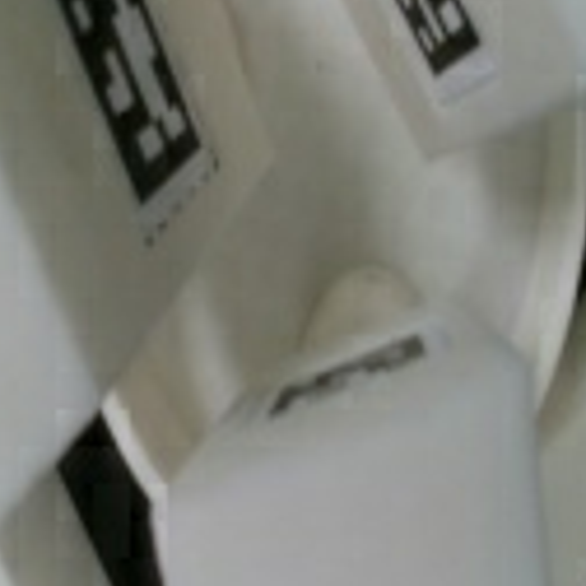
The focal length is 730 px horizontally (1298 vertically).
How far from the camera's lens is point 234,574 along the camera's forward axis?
0.07 m

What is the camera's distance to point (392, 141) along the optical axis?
0.16m

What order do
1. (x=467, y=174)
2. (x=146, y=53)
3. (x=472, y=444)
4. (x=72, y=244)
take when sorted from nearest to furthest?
(x=472, y=444) < (x=72, y=244) < (x=146, y=53) < (x=467, y=174)

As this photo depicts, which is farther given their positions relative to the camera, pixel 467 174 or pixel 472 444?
pixel 467 174

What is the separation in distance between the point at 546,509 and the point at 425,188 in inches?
1.77

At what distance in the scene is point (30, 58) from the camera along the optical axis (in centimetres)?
8.8

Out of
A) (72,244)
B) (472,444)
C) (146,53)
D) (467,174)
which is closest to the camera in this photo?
(472,444)

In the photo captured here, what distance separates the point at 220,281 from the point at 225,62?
0.104 feet

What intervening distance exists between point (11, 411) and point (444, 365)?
4.7 centimetres

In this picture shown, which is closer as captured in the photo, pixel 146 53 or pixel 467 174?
pixel 146 53

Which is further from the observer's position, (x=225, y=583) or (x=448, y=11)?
(x=448, y=11)

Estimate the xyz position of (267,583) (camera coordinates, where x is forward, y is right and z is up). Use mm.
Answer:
(66, -2, -15)

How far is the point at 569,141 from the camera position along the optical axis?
137 mm

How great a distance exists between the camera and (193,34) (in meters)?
0.13

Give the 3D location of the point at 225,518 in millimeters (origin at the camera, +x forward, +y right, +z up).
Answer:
(66, -6, -11)

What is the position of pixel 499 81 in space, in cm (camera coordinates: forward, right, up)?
(9.3, 2.6, 1.5)

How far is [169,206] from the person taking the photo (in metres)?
0.10

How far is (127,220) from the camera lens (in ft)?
0.31

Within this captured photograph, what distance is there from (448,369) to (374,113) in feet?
0.30

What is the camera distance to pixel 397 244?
158 millimetres

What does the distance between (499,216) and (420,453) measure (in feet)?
0.32

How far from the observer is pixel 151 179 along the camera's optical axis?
0.337 ft
